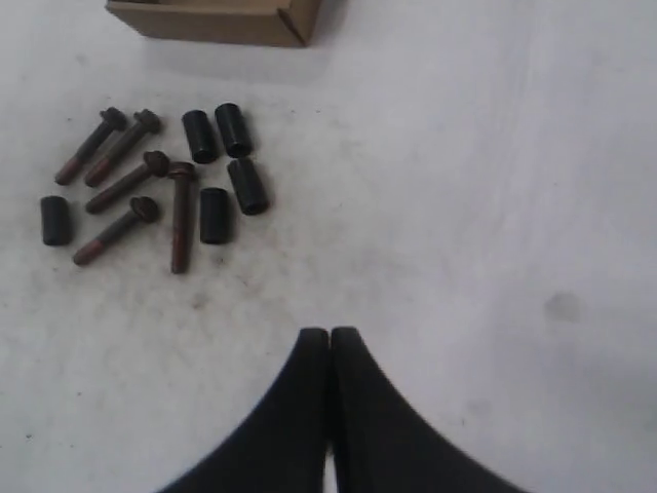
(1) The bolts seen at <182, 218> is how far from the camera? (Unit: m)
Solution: 0.335
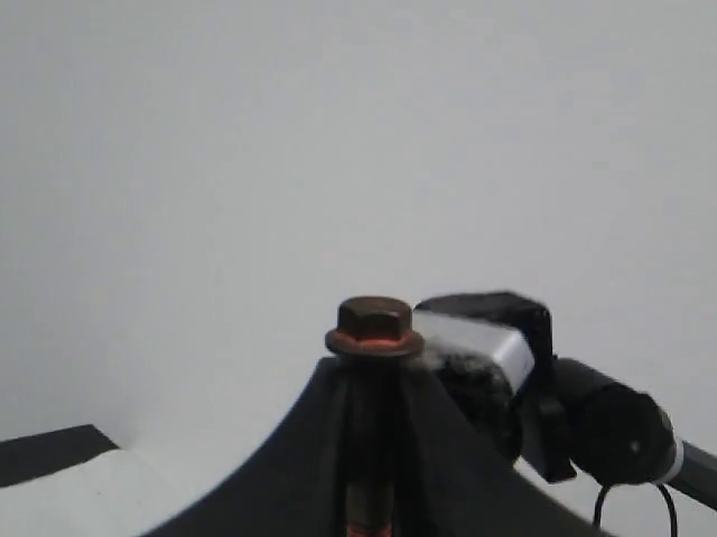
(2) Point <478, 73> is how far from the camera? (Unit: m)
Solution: 0.673
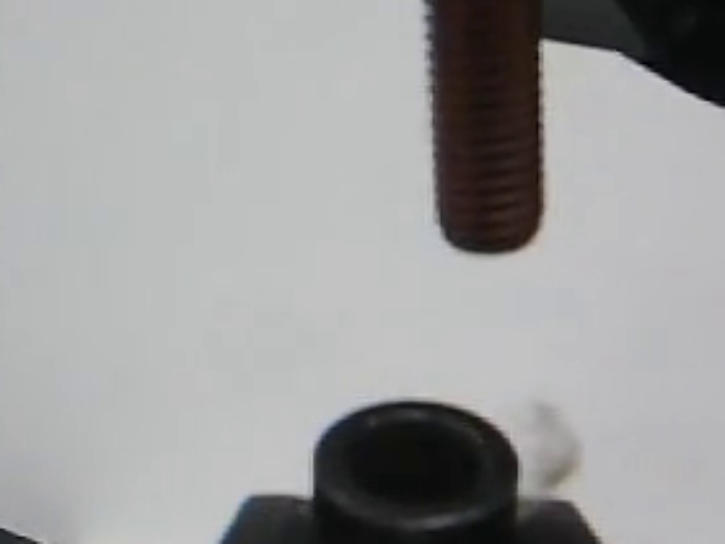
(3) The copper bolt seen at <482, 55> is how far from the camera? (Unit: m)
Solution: 0.111
